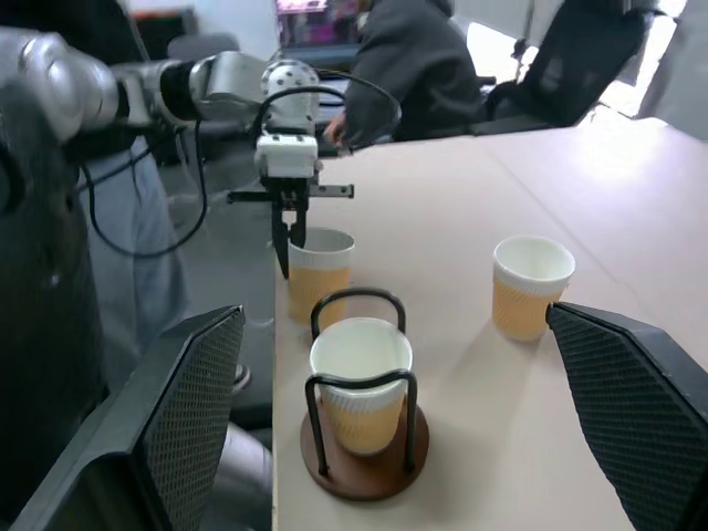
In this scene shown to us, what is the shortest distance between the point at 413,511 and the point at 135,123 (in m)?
0.448

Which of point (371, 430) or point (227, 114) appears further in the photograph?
point (227, 114)

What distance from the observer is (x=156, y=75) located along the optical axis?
435 millimetres

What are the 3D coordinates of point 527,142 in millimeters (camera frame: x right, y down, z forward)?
(335, -231, 814)

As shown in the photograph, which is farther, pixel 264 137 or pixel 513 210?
pixel 513 210

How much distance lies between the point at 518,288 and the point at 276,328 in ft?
0.798

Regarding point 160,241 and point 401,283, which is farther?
point 160,241

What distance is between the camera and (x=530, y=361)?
41.1 cm

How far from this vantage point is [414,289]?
19.54 inches

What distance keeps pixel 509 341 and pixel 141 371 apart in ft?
1.348

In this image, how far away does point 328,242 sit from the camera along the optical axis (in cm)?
46.0

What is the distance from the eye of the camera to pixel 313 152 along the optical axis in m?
0.389

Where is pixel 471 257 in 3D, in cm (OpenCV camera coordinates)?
(15.3, -1.0, 54.2)

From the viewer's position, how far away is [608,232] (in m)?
0.572

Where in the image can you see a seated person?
[415,66]

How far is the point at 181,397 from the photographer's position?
0.069m

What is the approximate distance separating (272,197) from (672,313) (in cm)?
42.6

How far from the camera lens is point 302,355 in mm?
426
